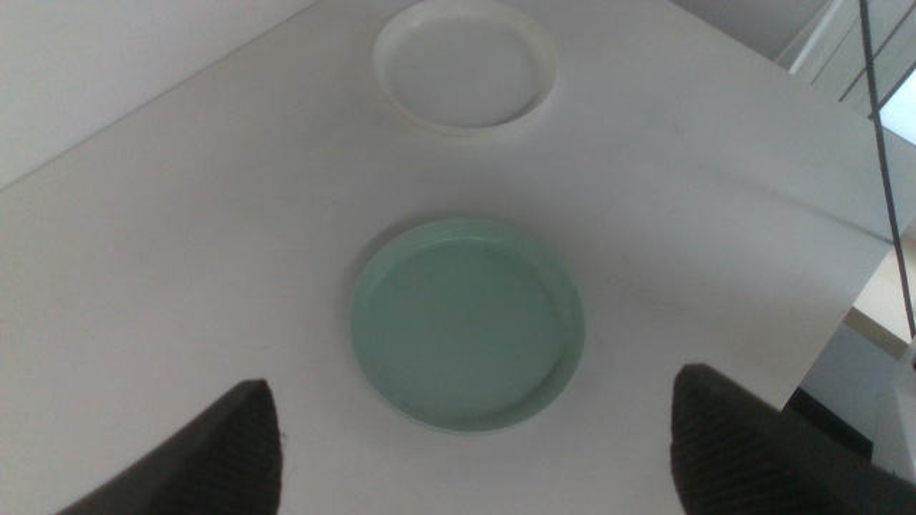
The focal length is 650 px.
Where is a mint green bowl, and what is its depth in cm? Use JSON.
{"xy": [468, 324], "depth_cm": 54.1}
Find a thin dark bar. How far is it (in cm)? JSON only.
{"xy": [898, 251], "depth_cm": 61.3}
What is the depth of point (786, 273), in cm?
58.3
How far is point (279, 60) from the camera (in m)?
0.710
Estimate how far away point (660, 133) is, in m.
0.674
